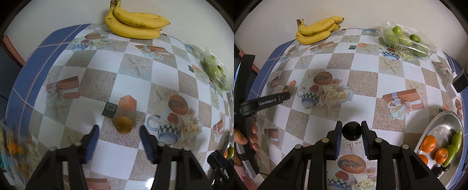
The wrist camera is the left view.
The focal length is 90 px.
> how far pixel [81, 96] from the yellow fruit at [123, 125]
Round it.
4 inches.
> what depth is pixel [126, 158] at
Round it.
5 inches.
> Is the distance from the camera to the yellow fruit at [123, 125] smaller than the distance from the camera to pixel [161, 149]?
No.
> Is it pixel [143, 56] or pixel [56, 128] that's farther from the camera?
Pixel [143, 56].
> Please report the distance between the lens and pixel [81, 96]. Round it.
6 inches.
